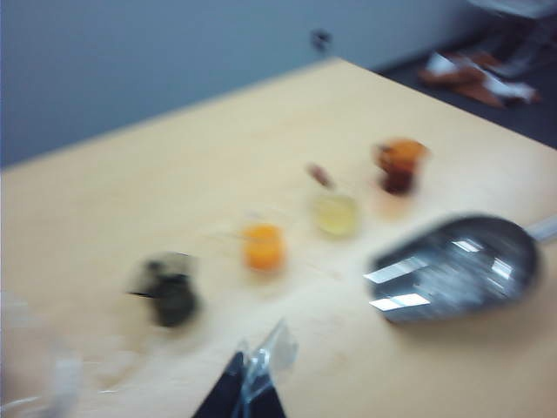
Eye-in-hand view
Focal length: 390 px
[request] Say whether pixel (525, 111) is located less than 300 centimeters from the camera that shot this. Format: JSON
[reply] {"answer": true}
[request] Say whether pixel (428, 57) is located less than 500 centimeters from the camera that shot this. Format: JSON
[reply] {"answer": true}
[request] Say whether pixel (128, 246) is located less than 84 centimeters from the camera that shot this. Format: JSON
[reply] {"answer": true}
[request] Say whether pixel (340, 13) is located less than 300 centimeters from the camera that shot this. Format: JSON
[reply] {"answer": true}
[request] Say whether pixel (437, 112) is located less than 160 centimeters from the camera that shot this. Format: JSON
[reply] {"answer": true}
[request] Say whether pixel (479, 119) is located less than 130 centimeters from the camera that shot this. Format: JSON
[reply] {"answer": true}
